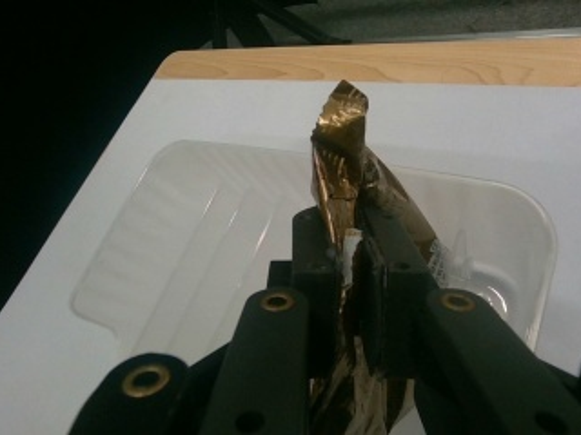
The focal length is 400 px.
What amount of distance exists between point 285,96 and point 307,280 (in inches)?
12.64

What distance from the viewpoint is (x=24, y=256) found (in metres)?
0.536

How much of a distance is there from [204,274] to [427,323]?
0.210 meters

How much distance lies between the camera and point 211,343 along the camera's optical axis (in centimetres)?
24.1

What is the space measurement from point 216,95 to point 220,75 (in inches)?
1.81

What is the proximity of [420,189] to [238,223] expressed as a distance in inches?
5.31

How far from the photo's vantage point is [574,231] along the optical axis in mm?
206

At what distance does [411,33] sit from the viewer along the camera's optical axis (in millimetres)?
1224

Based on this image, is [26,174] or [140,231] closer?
[140,231]

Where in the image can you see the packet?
[340, 144]

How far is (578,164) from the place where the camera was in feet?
0.719

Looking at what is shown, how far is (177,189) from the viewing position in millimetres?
279

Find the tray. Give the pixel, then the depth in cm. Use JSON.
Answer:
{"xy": [196, 225], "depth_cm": 28.0}

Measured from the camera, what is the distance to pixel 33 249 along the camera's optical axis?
545mm

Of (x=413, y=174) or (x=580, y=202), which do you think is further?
(x=580, y=202)

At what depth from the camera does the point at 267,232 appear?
0.259 meters

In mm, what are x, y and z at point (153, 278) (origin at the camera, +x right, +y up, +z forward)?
(-93, -41, 273)

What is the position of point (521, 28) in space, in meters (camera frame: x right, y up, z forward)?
(0.630, 0.516, 1.036)

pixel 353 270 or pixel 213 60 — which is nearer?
pixel 353 270
